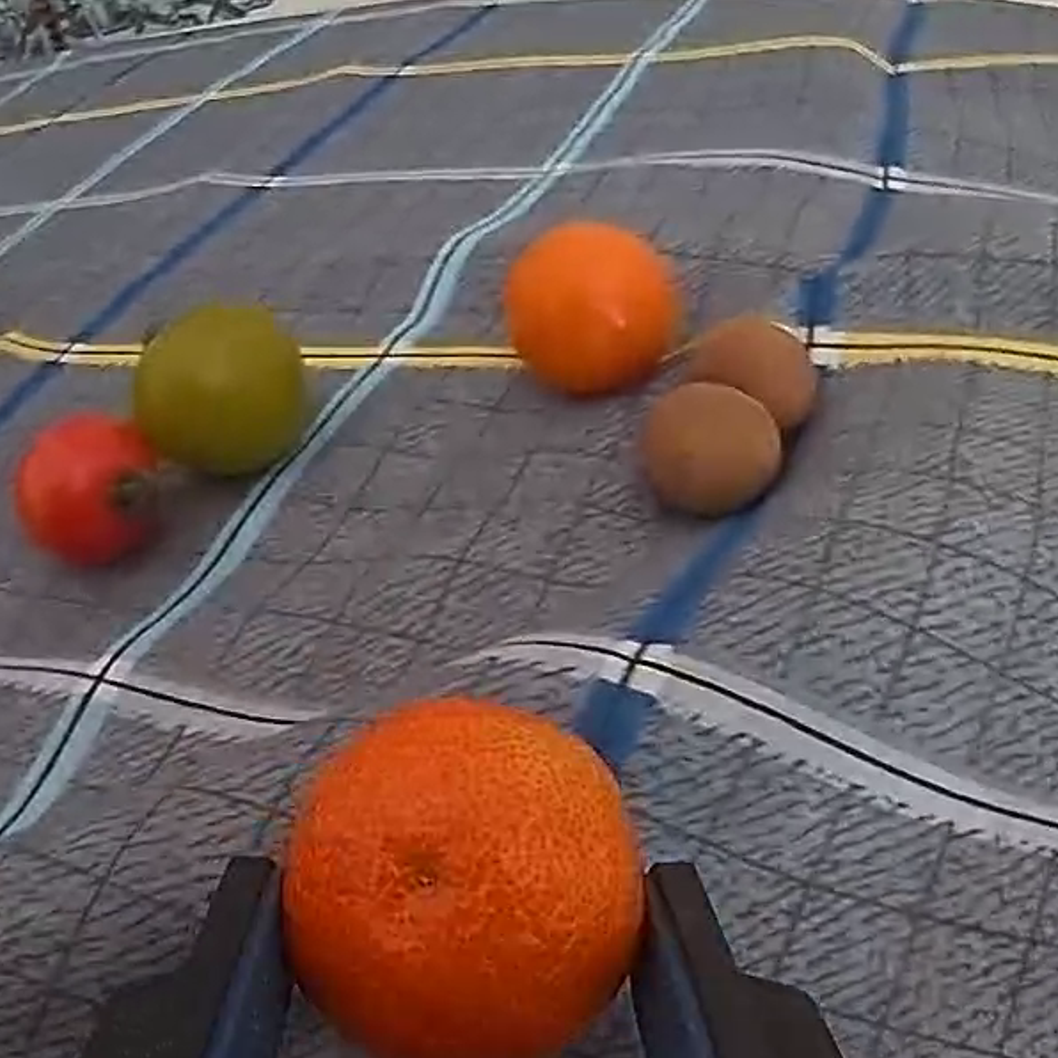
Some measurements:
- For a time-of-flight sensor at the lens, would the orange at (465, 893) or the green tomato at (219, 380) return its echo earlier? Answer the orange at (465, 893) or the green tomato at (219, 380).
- the orange
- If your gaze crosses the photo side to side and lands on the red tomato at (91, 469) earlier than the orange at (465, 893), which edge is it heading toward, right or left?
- right
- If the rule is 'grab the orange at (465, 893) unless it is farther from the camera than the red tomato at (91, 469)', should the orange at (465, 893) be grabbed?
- yes
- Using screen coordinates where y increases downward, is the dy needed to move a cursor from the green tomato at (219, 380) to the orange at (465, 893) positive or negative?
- positive
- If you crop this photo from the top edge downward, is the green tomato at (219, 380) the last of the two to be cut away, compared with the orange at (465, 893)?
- no
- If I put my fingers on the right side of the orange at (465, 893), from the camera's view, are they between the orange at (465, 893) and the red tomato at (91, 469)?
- no
